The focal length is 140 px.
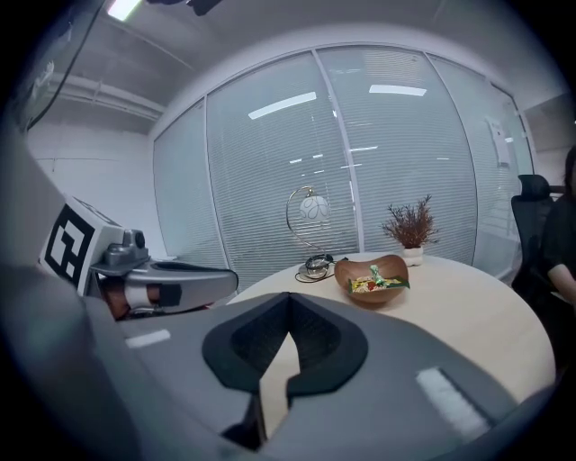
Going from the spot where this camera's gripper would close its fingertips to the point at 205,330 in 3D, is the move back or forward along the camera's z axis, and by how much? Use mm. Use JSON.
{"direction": "back", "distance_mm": 63}

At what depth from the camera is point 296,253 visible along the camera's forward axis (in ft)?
3.123

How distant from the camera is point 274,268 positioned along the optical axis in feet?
3.351

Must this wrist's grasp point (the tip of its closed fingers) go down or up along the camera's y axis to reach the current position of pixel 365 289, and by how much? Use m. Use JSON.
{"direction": "down", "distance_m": 0.111}

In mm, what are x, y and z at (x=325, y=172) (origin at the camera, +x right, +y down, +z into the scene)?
(225, -355, 812)

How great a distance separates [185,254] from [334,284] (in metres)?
1.542

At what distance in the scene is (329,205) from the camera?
84.1 cm

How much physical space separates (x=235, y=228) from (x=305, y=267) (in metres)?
0.680

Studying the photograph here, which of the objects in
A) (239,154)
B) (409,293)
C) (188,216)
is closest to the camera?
(409,293)

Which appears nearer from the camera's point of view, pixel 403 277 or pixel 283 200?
pixel 403 277

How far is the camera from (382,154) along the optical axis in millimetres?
683

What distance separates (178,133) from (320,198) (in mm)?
1727

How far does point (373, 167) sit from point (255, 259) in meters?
1.061

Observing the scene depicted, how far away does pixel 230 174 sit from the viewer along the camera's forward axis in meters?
0.983

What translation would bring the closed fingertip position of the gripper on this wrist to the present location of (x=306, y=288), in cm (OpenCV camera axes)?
(7.2, 18.2, 39.6)

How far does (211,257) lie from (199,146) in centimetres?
106.2

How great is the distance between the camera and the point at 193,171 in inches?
42.20

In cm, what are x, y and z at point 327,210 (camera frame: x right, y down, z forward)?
(15.8, -7.7, 56.1)

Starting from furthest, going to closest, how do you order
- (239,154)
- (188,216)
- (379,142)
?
1. (188,216)
2. (239,154)
3. (379,142)

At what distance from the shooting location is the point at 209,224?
3.636 feet

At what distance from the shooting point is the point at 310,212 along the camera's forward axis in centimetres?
54.7

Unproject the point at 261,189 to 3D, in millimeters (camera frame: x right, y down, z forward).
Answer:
(-203, -278, 941)

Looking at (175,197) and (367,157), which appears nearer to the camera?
(367,157)

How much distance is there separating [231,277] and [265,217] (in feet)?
2.821

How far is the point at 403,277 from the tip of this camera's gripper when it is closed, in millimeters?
419

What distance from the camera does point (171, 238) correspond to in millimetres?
1316

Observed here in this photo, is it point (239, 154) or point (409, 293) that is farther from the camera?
point (239, 154)
